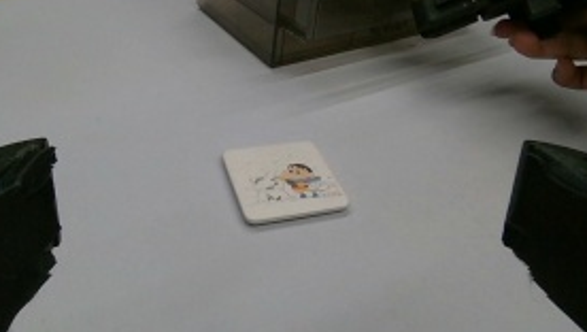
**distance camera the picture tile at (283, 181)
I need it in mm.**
253mm

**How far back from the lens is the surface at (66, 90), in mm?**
302mm

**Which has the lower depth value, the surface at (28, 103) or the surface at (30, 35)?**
The surface at (28, 103)

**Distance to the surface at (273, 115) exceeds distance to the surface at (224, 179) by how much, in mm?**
53mm

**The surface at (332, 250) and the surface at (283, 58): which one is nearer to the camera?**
The surface at (332, 250)

